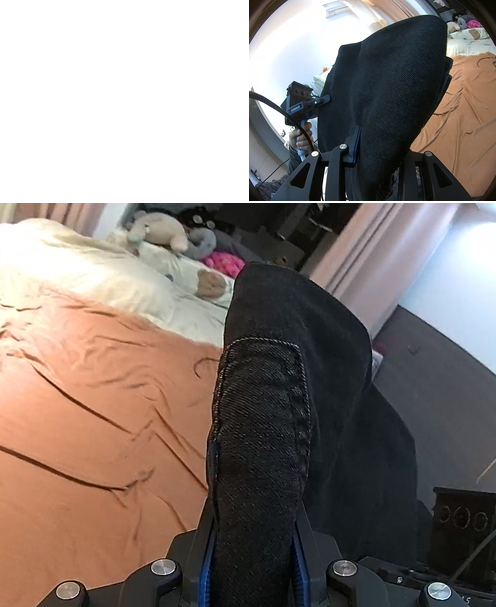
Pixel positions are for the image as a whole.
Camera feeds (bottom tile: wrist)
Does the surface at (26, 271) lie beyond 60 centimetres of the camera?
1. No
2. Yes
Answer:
2.
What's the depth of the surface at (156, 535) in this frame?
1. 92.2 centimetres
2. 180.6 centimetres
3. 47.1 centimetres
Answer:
3.
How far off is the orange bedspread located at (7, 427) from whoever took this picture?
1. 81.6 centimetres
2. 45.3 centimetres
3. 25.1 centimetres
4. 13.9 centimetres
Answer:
2.
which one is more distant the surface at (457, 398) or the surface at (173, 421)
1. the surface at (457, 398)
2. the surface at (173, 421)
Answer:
1.
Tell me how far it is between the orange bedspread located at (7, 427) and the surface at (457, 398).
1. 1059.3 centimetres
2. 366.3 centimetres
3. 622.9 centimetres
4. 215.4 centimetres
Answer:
4.
